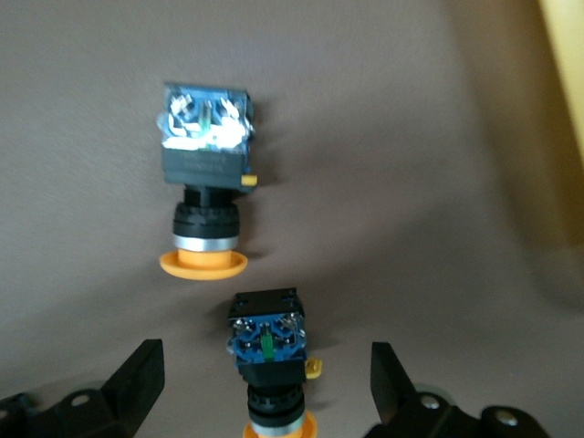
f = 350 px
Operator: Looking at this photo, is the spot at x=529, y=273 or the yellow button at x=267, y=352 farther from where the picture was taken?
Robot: spot at x=529, y=273
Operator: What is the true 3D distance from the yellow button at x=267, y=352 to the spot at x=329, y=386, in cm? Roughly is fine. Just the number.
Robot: 6
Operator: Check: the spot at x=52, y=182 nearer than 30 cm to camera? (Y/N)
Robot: Y
